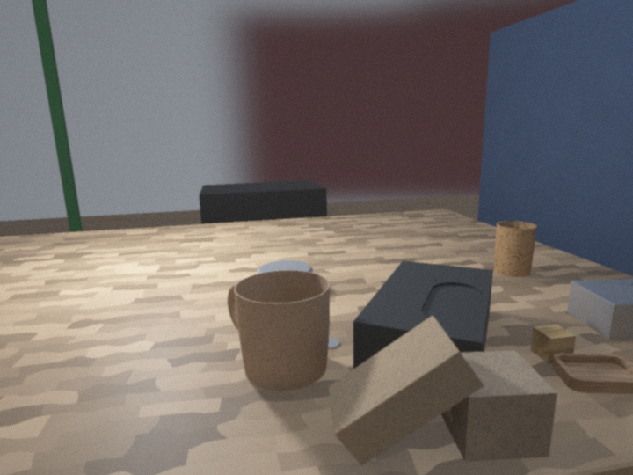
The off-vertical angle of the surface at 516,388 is 90 degrees.
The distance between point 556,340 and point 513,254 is 10.6 inches.
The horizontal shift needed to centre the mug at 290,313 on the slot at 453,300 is 7.1 inches.
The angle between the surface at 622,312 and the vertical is 0 degrees.
